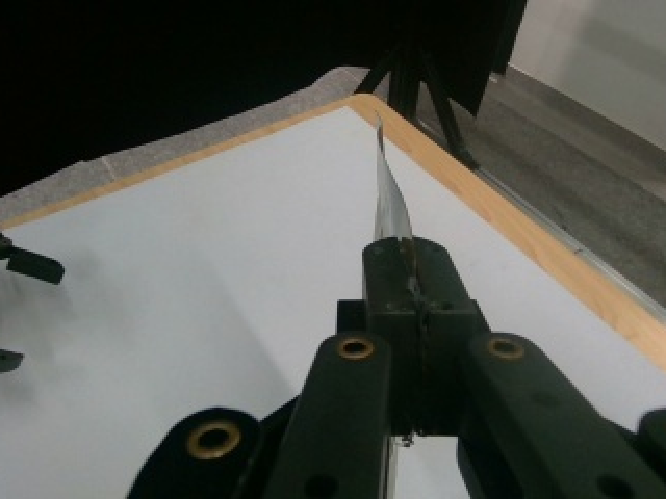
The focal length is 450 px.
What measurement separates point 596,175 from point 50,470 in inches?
61.79

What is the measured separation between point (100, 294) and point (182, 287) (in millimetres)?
71

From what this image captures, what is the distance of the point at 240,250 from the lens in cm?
44.9

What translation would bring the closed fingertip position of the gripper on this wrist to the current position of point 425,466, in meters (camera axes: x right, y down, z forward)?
(0.051, 0.151, 0.211)

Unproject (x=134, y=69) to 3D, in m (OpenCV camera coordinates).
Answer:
(-0.455, -0.415, 1.068)

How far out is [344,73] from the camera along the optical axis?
1.758 metres

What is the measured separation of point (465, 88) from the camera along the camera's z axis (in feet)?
4.452

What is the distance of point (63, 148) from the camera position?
111.8 centimetres

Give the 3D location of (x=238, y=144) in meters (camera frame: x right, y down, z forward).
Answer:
(-0.115, -0.129, 0.563)

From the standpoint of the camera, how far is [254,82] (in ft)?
4.241

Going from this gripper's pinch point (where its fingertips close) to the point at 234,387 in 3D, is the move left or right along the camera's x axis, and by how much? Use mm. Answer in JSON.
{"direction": "left", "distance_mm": 94}

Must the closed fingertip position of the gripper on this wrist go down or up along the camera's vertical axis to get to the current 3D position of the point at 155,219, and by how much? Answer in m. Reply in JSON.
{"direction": "up", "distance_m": 0.037}

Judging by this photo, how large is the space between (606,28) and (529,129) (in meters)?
0.379

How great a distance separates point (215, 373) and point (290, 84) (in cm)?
118.8

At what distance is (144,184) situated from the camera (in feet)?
1.671

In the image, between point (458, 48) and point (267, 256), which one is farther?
point (458, 48)

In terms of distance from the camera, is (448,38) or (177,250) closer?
(177,250)

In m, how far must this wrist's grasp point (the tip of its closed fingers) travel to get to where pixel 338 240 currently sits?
0.346

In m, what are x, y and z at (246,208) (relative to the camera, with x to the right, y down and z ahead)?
(-0.090, -0.043, 0.485)

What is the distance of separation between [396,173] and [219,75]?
871mm

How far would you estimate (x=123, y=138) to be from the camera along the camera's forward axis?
3.893 feet

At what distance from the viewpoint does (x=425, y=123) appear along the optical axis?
1613 millimetres

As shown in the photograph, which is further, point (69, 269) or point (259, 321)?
point (69, 269)

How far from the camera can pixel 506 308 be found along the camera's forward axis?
1.324ft

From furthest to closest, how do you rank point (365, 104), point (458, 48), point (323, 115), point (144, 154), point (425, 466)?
point (144, 154) > point (458, 48) > point (365, 104) > point (323, 115) > point (425, 466)

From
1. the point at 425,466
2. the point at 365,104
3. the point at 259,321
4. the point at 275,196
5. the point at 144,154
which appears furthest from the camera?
the point at 144,154

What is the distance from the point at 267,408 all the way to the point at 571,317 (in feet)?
0.908
